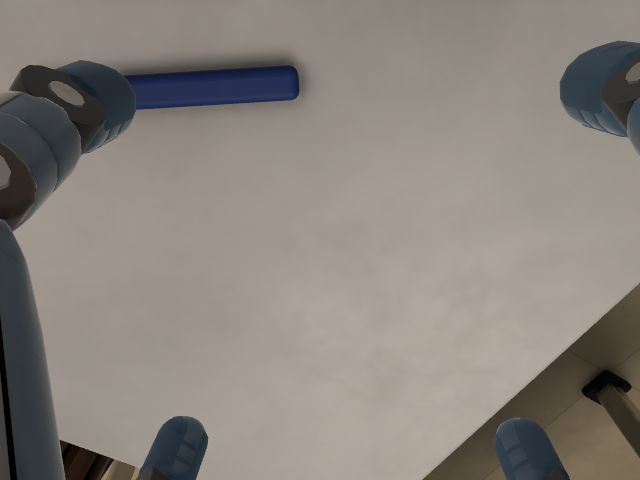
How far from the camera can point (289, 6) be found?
0.799 ft

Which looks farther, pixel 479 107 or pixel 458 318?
pixel 458 318

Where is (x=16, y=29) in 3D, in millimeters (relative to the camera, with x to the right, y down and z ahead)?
(-156, -108, 246)

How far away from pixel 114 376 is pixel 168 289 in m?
0.093

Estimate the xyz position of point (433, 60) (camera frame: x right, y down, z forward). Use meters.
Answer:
(0.061, -0.097, 0.257)

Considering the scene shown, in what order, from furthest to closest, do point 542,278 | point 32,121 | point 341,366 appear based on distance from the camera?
point 341,366 > point 542,278 > point 32,121

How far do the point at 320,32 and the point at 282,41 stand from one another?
0.020 metres

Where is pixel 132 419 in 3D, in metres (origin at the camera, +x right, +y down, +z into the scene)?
(-0.148, 0.142, 0.378)

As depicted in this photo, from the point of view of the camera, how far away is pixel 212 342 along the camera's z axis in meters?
0.344

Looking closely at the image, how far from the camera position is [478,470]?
1554 mm

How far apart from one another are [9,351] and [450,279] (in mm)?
293

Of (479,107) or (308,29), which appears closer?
(308,29)

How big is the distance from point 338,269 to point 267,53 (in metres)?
0.141

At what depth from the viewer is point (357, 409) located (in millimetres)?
379

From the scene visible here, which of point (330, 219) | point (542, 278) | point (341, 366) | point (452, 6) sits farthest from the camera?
point (341, 366)

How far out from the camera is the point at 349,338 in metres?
0.345

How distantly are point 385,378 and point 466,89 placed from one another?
0.707ft

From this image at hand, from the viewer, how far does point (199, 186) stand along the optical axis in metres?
0.288

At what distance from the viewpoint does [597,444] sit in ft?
4.946

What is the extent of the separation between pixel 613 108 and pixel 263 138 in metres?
0.197

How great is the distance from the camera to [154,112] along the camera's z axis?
26.7 cm

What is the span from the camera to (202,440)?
200 millimetres

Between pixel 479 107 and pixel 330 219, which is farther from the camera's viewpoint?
pixel 330 219
